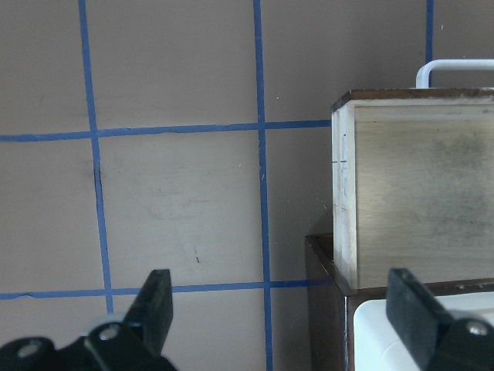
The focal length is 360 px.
(1) What's the left-right and up-down distance between where the gripper is pointing and the handle (mm)? No need to be exact.
Solution: 185 millimetres to the right, 114 millimetres up
(2) Robot, how far forward along the gripper's pointing direction is the handle from your fingertips (mm)? No need to be exact.
Solution: about 239 millimetres
